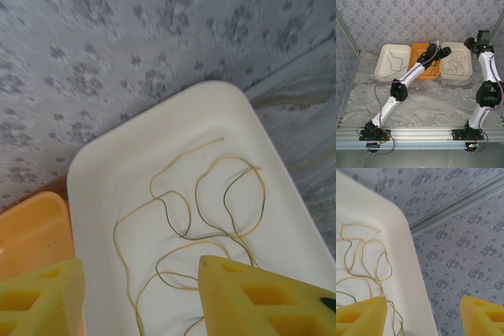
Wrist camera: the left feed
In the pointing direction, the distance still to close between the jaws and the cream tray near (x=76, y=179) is 27.5cm.
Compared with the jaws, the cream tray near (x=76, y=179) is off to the left.
